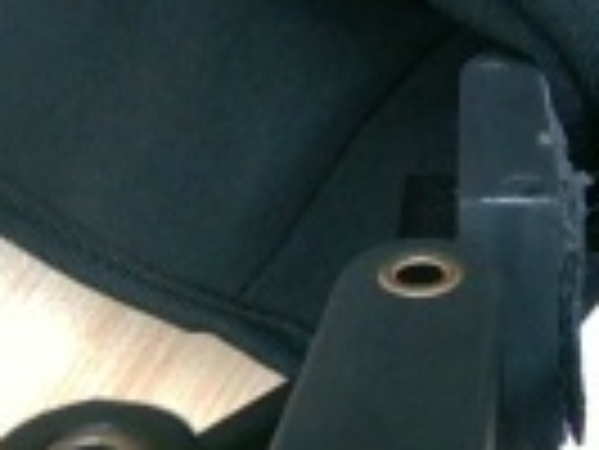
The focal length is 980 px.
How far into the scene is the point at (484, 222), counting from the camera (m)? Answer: 0.083 m
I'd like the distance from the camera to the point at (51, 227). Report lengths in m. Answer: 0.110 m
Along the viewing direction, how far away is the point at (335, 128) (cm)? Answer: 11.2 cm
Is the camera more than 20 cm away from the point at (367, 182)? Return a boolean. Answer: False
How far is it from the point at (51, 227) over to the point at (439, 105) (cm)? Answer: 4.4 cm
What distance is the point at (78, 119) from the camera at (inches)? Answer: 4.4 in
